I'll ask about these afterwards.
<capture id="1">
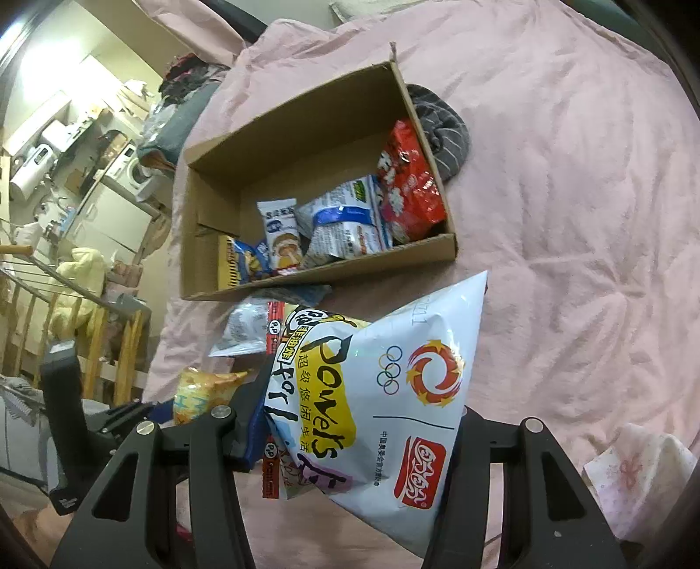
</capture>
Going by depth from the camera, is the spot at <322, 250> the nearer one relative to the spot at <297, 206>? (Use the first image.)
Yes
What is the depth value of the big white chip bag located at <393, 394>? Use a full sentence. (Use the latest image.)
The depth of the big white chip bag located at <393, 394> is 7.0 cm.
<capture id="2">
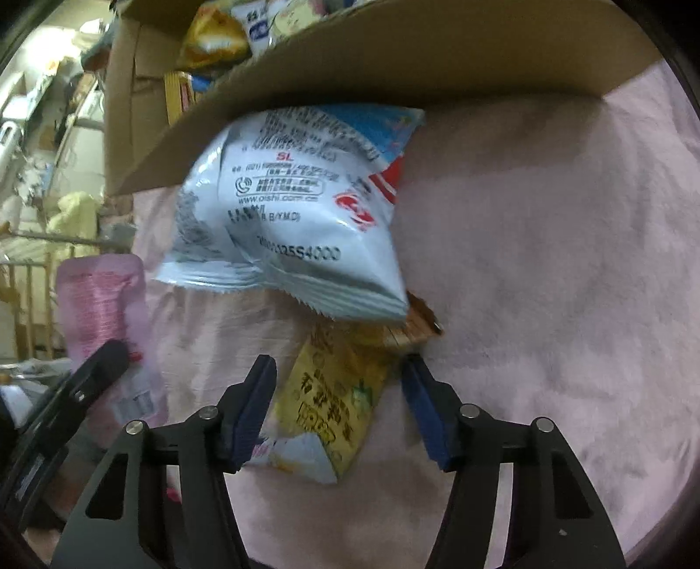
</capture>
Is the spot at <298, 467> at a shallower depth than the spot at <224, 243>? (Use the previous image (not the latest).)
Yes
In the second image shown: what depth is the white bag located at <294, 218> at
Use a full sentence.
The white bag located at <294, 218> lies at roughly 6.4 cm from the camera.
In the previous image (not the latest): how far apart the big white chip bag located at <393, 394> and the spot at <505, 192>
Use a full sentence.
The spot at <505, 192> lies at a distance from the big white chip bag located at <393, 394> of about 26.2 cm.
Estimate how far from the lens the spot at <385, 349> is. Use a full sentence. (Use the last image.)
The spot at <385, 349> lies at roughly 11.0 cm from the camera.
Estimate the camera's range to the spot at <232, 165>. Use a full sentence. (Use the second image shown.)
The spot at <232, 165> appears at a camera distance of 6.9 cm.
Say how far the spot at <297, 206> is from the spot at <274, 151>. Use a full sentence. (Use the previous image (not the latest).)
Taking depth into account, the spot at <297, 206> and the spot at <274, 151> are 8.0 cm apart.
